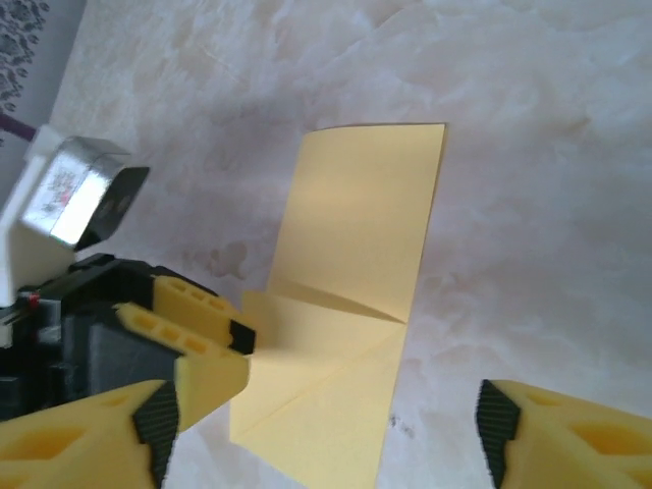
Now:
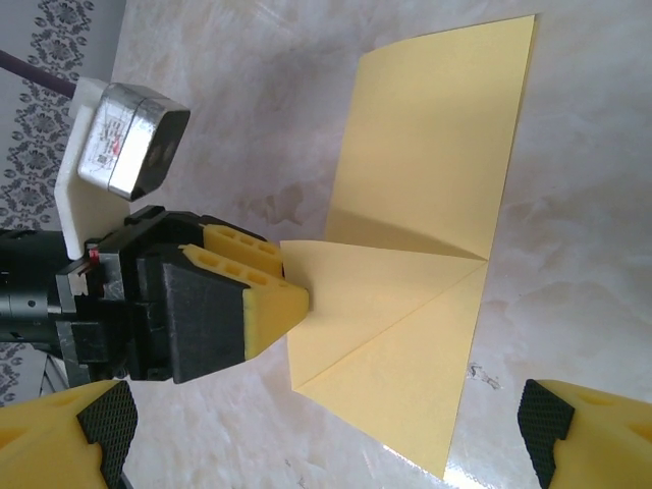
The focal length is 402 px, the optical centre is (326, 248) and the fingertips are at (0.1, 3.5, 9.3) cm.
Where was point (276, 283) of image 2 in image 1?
[215, 351]
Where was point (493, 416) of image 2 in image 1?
[409, 463]
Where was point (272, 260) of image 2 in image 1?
[220, 317]
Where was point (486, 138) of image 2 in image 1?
[406, 219]
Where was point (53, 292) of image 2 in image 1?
out of view
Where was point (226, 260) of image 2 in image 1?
[165, 322]
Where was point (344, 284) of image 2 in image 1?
[283, 340]
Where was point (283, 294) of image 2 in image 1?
[221, 363]
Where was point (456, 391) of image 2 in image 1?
[379, 440]
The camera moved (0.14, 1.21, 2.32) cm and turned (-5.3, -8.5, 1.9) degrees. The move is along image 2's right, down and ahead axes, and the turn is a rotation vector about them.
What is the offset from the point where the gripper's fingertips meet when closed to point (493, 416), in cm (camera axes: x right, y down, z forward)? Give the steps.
In image 1: (409, 463)
Lens distortion: small
Without the rotation = (409, 463) rotated by (5.3, 8.5, -1.9) degrees = (475, 421)
Parallax in x = 475 − 493 = -18 px
Pixels from centre = 475 − 326 = 149 px
Depth = (focal length × move right − pixels from centre × move ahead) ÷ parallax = (402 × 0.14 − 149 × 2.32) ÷ (-18) = (56.28 − 345.68) ÷ (-18) = -289.4 ÷ (-18) = 16.1 cm
Right of the camera = (x − centre x) × depth ÷ focal length = (493 − 326) × 16.1 ÷ 402 = 6.7 cm
Down from the camera = (y − centre y) × depth ÷ focal length = (416 − 248) × 16.1 ÷ 402 = 6.7 cm
From the fingertips = (right, down, depth) − fingertips = (6.7, 6.7, 16.1) − (0.1, 3.5, 9.3) = (6.6, 3.2, 6.8) cm
Between the fingers? no
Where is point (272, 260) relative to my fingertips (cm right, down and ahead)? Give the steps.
In image 1: (220, 317)
Lens distortion: small
Without the rotation = (220, 317) rotated by (5.3, 8.5, -1.9) degrees = (284, 280)
Parallax in y = 280 − 260 = 20 px
Pixels from centre = 280 − 248 = 32 px
Depth = (focal length × move down − pixels from centre × move ahead) ÷ parallax = (402 × 1.21 − 32 × 2.32) ÷ 20 = (486.42 − 74.24) ÷ 20 = 412.18 ÷ 20 = 20.6 cm
Right of the camera = (x − centre x) × depth ÷ focal length = (272 − 326) × 20.6 ÷ 402 = -2.8 cm
Down from the camera = (y − centre y) × depth ÷ focal length = (260 − 248) × 20.6 ÷ 402 = 0.6 cm
From the fingertips = (right, down, depth) − fingertips = (-2.8, 0.6, 20.6) − (0.1, 3.5, 9.3) = (-2.9, -2.9, 11.3) cm
Between the fingers? no
